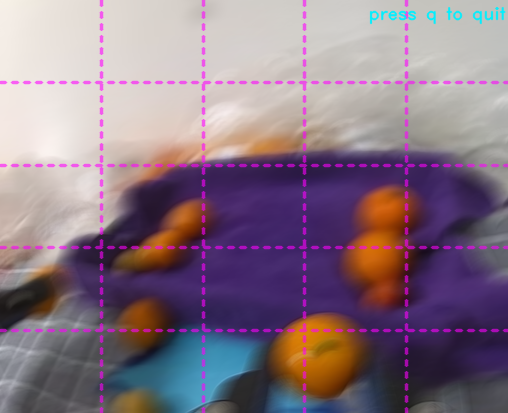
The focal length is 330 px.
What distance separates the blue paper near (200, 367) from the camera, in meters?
approximately 0.193 metres
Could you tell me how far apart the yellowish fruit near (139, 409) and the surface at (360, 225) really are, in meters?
approximately 0.217 metres
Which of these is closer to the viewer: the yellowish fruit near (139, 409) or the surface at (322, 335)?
the surface at (322, 335)
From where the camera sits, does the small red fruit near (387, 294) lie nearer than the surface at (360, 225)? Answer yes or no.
yes
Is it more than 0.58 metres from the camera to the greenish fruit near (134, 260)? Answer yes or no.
no
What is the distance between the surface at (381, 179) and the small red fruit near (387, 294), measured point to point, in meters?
approximately 0.162 metres
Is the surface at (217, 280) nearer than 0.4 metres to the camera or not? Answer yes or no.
yes
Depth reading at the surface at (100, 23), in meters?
approximately 0.496 metres
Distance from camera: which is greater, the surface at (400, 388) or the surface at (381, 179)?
the surface at (381, 179)
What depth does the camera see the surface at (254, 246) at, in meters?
approximately 0.283 metres
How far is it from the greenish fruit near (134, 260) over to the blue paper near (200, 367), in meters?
approximately 0.135 metres
